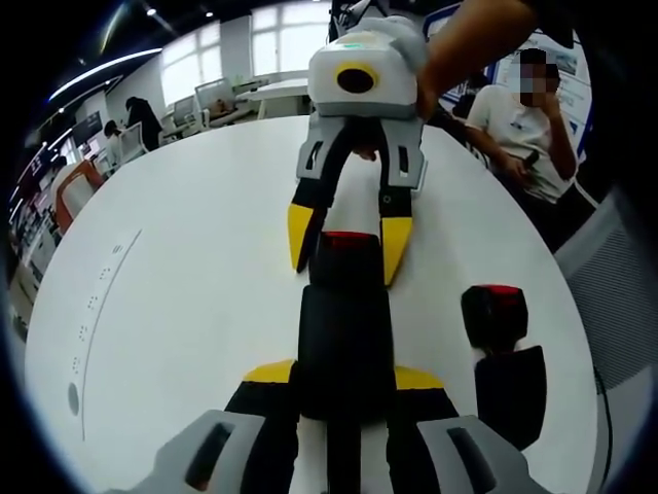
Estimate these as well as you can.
What is the distance between the camera and the spot at pixel column 430, row 92? Answer: 0.136 metres.
How much distance separates the camera from the spot at pixel column 302, row 238? Answer: 0.163 metres.
From this vantage point, how far off is the spot at pixel column 253, row 312? Answer: 0.144 metres.
